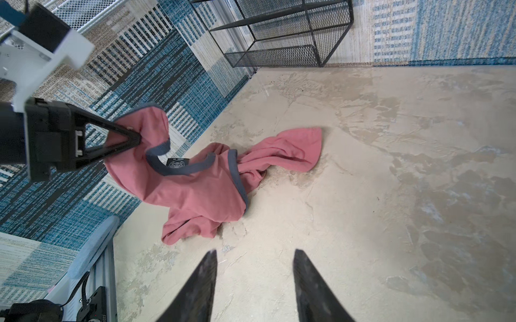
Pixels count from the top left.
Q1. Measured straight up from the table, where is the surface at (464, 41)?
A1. 19 mm

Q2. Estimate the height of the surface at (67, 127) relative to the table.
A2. 264 mm

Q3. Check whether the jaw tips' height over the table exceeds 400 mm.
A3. No

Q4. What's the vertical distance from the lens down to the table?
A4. 277 mm

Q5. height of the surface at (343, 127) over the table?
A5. 0 mm

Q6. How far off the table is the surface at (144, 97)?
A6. 172 mm

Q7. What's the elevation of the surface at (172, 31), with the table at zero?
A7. 239 mm

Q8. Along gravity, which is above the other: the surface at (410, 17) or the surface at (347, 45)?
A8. The surface at (410, 17)

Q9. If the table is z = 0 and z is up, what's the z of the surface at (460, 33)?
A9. 31 mm

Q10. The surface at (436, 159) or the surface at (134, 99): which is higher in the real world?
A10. The surface at (134, 99)

